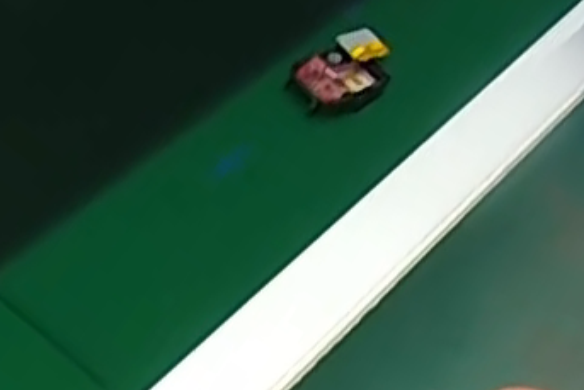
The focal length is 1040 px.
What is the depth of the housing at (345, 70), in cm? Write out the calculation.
Endpoints: (305, 101), (388, 46)
Physical size ≈ 5.2 cm
Size in the image = √((388 − 305)² + (101 − 46)²) = 100 px
Depth = focal length × physical size ÷ size in the image = 1040 × 5.2 ÷ 100 = 54.1 cm
